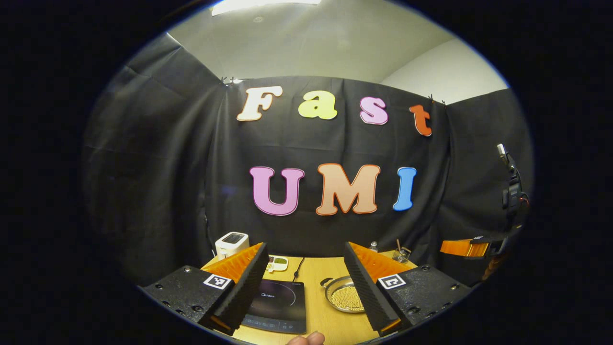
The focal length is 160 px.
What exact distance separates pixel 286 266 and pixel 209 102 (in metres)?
1.167

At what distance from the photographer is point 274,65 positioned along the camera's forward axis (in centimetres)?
130.2

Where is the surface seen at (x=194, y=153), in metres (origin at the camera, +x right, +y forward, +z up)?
(-0.621, 0.666, 0.146)

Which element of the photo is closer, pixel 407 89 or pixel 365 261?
pixel 365 261

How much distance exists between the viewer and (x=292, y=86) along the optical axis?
80.8cm

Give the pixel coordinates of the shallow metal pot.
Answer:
(344,295)

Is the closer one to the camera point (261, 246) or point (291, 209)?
point (261, 246)

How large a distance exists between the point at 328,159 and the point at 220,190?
628 millimetres

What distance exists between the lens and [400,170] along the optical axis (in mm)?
746

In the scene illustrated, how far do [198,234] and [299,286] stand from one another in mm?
665

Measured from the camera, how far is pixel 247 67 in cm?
124.5

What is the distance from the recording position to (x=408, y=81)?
1.004 m

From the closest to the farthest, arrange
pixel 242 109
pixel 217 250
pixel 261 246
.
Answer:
pixel 261 246 → pixel 217 250 → pixel 242 109

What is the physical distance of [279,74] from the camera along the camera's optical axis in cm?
135.4

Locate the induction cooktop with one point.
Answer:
(278, 302)

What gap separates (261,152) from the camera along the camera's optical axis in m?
0.777

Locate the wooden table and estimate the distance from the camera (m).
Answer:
[315,268], 0.643 m

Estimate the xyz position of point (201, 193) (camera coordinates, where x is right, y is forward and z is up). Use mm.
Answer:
(-607, 727, -111)

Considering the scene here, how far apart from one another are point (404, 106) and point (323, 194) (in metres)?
0.837

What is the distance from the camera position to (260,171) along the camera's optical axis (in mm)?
757
